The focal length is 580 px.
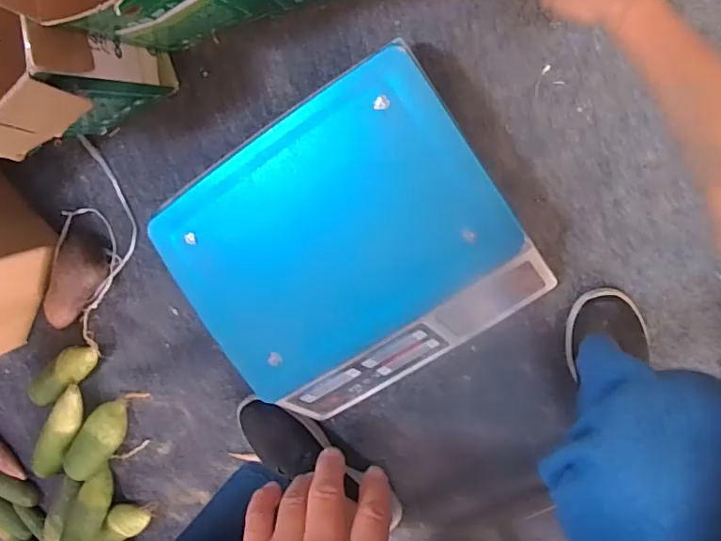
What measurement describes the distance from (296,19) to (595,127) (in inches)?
14.06

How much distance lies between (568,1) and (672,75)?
5.75 inches

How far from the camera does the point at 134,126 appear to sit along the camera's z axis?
2.242 feet

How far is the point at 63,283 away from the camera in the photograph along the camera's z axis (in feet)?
2.24

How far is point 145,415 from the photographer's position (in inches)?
30.82

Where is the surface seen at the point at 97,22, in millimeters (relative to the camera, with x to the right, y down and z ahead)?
(-272, -226, 493)

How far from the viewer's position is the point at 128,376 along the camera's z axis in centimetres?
76.2

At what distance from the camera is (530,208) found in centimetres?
60.5

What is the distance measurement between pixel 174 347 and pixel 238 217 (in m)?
0.27

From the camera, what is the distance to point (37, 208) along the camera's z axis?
727 mm

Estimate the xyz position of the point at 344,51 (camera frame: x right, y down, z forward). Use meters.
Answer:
(-0.023, -0.239, 0.606)

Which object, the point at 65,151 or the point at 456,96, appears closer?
the point at 456,96

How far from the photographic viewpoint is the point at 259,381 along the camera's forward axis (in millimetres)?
614

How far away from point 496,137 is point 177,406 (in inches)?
21.64

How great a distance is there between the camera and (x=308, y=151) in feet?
1.75

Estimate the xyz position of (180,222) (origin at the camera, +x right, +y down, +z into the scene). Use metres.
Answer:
(-0.190, -0.044, 0.584)

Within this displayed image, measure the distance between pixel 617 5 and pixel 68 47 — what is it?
1.542ft

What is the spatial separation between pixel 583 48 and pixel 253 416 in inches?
23.19

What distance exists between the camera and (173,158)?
680mm
